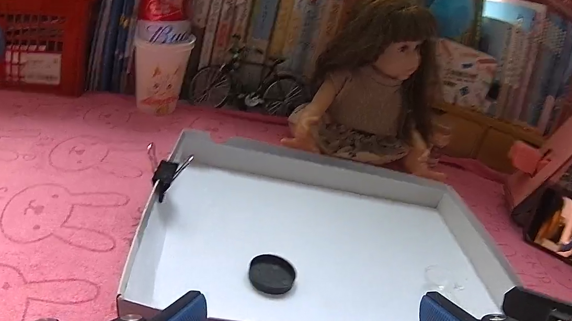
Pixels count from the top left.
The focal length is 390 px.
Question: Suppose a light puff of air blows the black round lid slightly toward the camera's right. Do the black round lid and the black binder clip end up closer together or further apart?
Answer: Further apart

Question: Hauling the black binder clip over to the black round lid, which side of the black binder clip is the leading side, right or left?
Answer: Right

